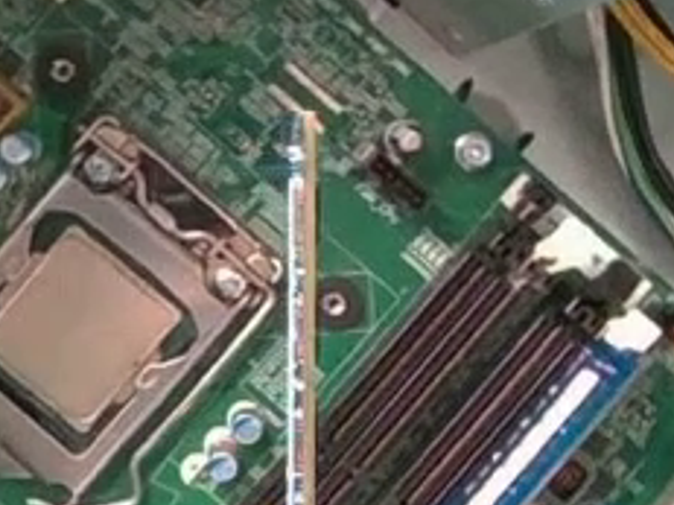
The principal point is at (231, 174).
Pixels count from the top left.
**Along the camera axes (x right, y down, z forward), how far is the square metal processor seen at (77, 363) from the camera in each direction? Give signed values in mm.**
-32, 39, 238

